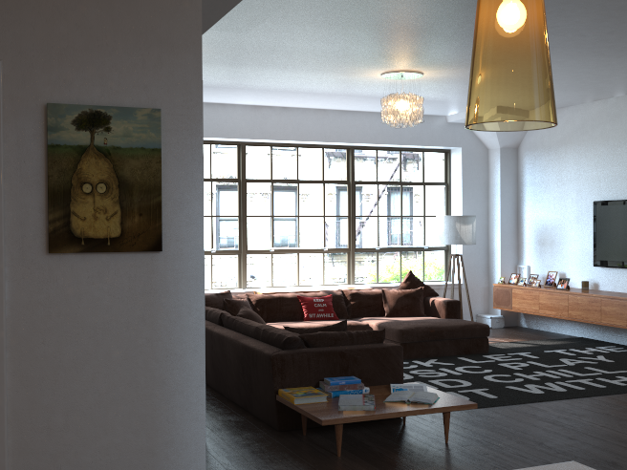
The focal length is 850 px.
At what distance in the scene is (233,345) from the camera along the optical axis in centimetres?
673

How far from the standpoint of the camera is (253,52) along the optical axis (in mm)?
7560

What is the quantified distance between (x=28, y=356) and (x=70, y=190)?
0.69 m

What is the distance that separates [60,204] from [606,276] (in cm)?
826

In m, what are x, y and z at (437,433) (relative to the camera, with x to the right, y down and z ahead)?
(0.86, 1.38, 5.84)

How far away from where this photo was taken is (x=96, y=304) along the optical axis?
3538 millimetres

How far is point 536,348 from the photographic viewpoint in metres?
9.76

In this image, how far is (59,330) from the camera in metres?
3.49

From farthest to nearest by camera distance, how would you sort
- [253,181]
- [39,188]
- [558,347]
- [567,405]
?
1. [253,181]
2. [558,347]
3. [567,405]
4. [39,188]

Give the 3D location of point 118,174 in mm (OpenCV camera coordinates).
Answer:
(-803, -250, 3538)

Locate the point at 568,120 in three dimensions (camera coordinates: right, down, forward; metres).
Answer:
(3.33, -1.49, 10.94)

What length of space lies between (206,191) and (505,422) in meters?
5.94

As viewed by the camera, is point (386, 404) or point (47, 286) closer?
point (47, 286)

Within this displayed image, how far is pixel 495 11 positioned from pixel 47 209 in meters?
2.55

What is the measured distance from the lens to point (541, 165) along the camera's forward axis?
11.5 meters

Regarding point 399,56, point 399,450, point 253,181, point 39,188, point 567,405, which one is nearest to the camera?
point 39,188

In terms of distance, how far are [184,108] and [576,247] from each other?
818 centimetres

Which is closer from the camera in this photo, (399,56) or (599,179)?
(399,56)

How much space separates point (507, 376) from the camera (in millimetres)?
7931

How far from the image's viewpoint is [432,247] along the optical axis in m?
12.2

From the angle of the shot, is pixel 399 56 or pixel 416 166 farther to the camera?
pixel 416 166

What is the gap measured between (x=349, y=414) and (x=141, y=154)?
2416 millimetres

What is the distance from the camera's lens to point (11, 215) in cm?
342
